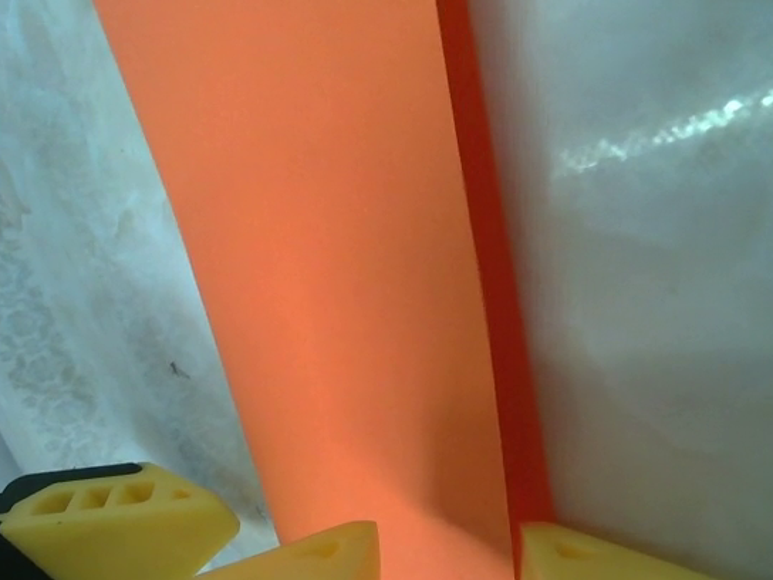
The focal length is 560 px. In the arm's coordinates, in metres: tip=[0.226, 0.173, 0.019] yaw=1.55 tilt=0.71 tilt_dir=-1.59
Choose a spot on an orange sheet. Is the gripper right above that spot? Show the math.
Orange sheet: pixel (294, 108)
Going straight down, the gripper lands at: (473, 524)
Offset right in the image ≈ -0.037 m
Offset up in the image ≈ 0.066 m
Image right, in the arm's axes = (cos(yaw), sin(yaw)) = (cos(1.55), sin(1.55)) = (0.021, 1.000)
Image up, in the arm's axes = (-sin(yaw), cos(yaw)) = (-1.000, 0.021)
Move = offset right * image right + offset up * image up = -0.037 * (0.021, 1.000) + 0.066 * (-1.000, 0.021) = (-0.067, -0.036) m
Goal = tip + move = (0.226, 0.173) + (-0.067, -0.036) = (0.159, 0.137) m
Length of the move = sqrt((-0.067)^2 + (-0.036)^2) = 0.076 m
Lined up (within 0.02 m)? 0.076 >= 0.02, so no
